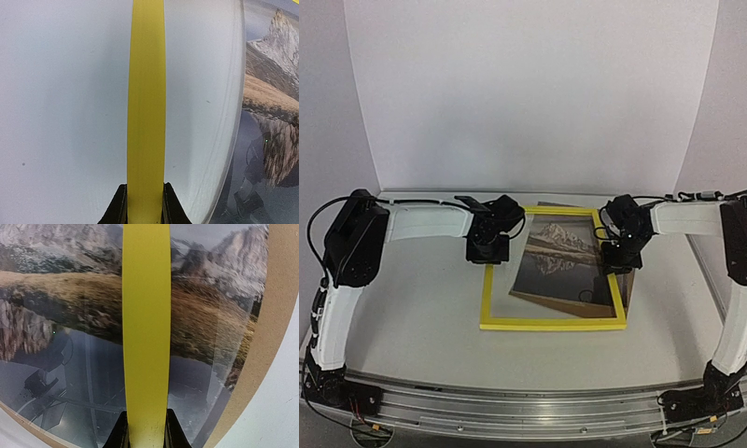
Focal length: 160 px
**Tell me the distance between the camera and the brown backing board near x=276, y=317. Tell me briefly.**
About 9.1 centimeters.

**Tell me the distance between the camera and point x=110, y=271. Tell me briefly.**
About 10.1 centimeters.

**Tell me the distance between the camera and point x=98, y=344. Tell me briefly.**
About 11.0 centimeters.

**Tell me the distance between the camera and point x=181, y=373. Tell me briefly.**
About 10.4 centimeters.

**Tell me the distance between the camera and point x=48, y=235. Tell me briefly.**
About 10.2 centimeters.

**Tell me the distance between the camera and point x=78, y=287. Tell me briefly.**
About 10.5 centimeters.

